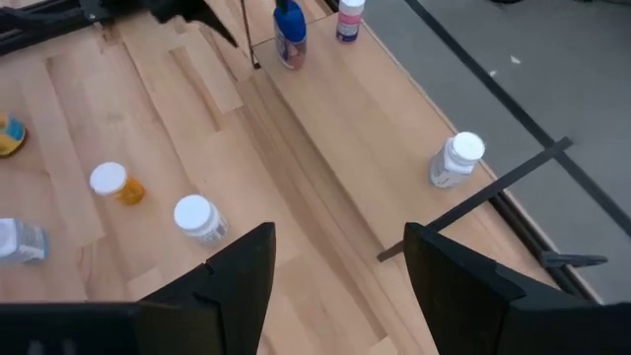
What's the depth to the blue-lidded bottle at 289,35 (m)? 0.462 meters
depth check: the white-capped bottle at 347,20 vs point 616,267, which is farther Point 616,267
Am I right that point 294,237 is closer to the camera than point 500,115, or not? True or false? True
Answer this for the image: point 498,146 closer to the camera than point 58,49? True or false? False
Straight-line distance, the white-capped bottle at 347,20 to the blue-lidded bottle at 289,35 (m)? 0.110 meters
